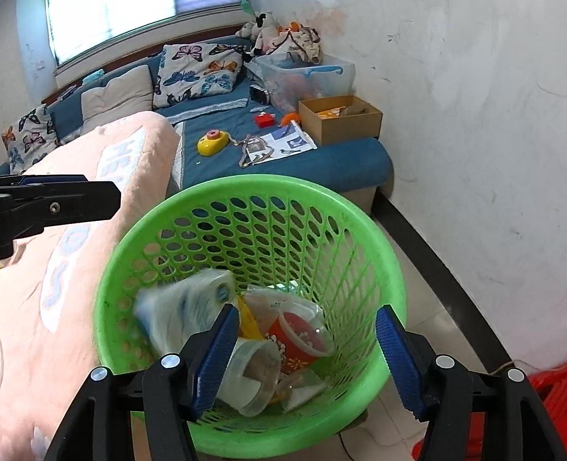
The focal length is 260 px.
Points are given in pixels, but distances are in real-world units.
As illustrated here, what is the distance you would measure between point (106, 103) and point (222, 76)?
863 millimetres

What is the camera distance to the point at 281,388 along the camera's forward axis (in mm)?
276

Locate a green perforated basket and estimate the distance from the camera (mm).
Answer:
(348, 206), 252 mm

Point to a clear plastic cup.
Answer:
(254,367)

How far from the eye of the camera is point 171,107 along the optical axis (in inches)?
57.04

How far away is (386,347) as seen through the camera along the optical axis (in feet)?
0.306

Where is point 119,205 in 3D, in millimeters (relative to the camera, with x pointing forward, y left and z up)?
(115, 84, 13)

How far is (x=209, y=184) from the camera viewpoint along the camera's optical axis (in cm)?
28.6

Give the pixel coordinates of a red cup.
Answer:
[294, 333]

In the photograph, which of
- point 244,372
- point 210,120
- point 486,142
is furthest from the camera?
point 210,120

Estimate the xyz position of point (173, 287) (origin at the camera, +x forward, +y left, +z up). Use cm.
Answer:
(24.5, 11.3, -5.7)

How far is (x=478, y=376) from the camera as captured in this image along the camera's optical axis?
0.193ft

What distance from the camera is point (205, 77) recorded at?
1466mm

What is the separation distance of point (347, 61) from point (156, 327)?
116.6 centimetres

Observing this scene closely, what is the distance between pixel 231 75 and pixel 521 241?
1783 millimetres

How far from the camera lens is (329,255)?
0.297 metres

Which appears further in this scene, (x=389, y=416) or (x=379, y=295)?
(x=389, y=416)

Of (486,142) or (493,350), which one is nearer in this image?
(486,142)

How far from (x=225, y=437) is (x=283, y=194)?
239 mm

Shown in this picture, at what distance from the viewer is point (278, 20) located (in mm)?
1358
